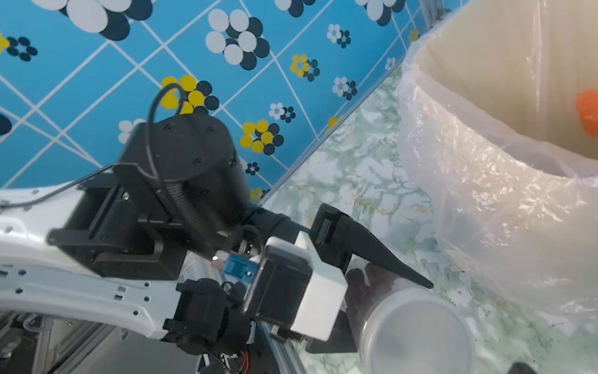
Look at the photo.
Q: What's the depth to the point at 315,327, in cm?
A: 16
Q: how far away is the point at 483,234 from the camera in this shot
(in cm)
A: 18
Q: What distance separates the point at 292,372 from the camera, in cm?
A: 46
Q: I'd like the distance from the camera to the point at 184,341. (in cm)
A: 46
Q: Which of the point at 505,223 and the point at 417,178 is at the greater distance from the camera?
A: point at 417,178
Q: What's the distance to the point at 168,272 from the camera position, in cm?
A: 28
